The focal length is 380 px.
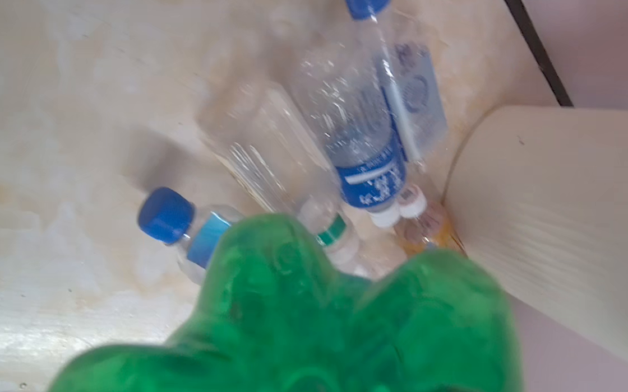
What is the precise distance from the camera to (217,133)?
0.904ft

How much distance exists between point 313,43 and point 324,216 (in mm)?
131

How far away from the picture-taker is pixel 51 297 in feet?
0.799

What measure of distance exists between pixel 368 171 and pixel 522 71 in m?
0.348

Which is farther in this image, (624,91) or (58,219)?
(624,91)

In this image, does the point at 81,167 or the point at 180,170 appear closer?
the point at 81,167

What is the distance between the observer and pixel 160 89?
25.2cm

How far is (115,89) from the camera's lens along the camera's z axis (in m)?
0.237

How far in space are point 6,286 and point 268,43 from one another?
9.02 inches

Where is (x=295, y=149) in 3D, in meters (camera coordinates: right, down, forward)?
(-0.013, -0.030, 0.268)

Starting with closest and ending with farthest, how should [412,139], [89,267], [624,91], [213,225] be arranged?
1. [89,267]
2. [213,225]
3. [412,139]
4. [624,91]

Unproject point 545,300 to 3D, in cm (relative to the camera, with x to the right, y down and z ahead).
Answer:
(25.4, 10.7, 40.5)

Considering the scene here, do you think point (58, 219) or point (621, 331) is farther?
point (621, 331)

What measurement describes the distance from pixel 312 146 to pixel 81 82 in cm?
14.8

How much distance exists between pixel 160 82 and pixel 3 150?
9.4 centimetres

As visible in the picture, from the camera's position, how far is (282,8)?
0.288 metres

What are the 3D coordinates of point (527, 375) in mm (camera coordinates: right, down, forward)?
(393, 309, 674)

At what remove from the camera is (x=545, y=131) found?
41.8 centimetres

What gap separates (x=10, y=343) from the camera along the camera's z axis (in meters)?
0.236

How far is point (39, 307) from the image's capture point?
24.0 centimetres

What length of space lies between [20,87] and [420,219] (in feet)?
1.112

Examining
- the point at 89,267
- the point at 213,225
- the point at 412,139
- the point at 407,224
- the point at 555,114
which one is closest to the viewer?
the point at 89,267

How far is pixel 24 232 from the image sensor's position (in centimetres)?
22.6
